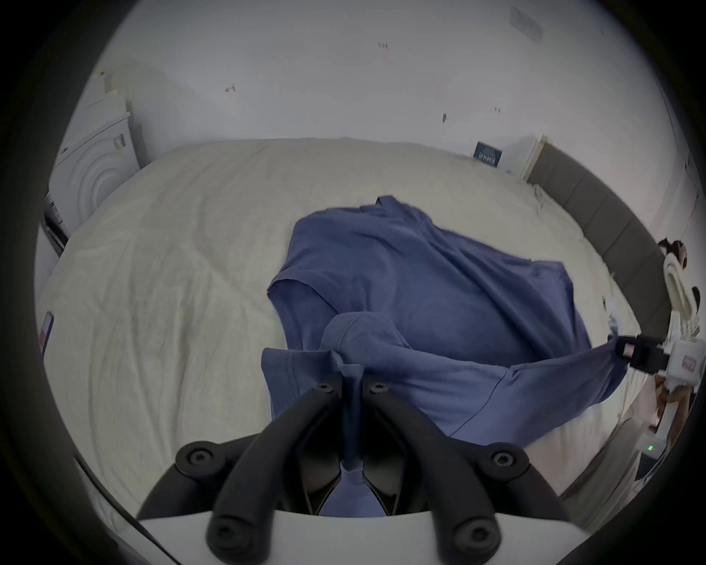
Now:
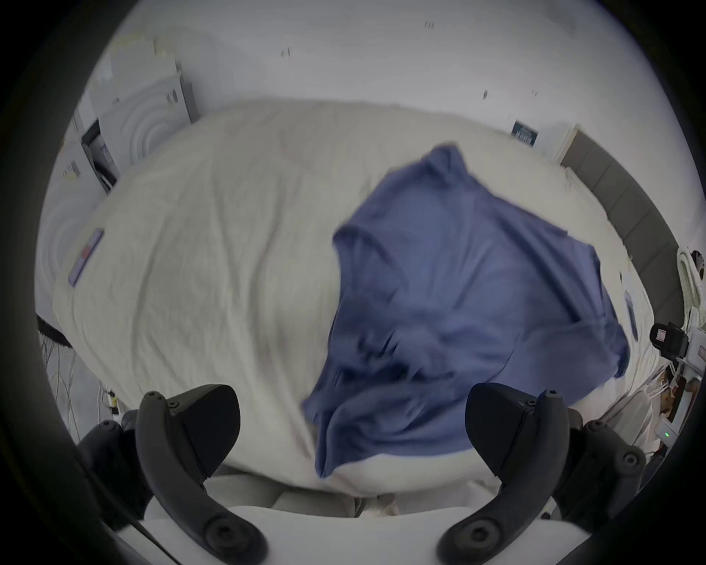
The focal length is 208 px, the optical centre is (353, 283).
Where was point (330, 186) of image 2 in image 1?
[240, 297]
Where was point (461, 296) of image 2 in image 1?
hidden
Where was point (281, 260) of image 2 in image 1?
[193, 415]
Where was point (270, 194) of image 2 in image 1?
[178, 312]
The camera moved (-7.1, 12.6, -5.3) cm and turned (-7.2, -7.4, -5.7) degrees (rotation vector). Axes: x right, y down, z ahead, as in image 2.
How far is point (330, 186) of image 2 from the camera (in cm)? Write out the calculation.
Same point in image 1: (240, 297)
Lens distortion: too large to triangulate
Depth by eye: about 30.1 cm
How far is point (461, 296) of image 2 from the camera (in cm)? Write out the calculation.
Same point in image 1: hidden, so can't triangulate
Depth by eye: about 21.7 cm
